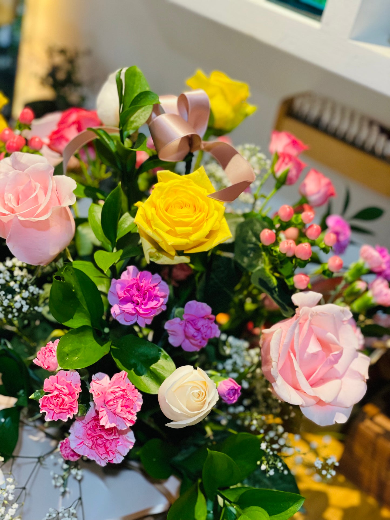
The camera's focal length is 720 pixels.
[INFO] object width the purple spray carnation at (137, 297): 4.6 centimetres.
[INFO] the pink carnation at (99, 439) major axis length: 4.8 centimetres.
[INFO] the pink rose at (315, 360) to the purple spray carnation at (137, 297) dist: 14.6 centimetres.
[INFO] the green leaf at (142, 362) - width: 3.3 centimetres.
